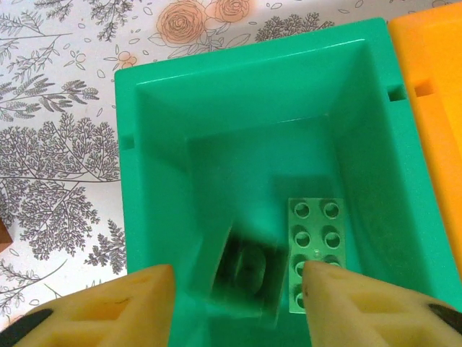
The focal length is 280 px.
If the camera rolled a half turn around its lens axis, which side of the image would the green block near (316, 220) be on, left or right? left
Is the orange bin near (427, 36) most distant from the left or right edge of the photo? left
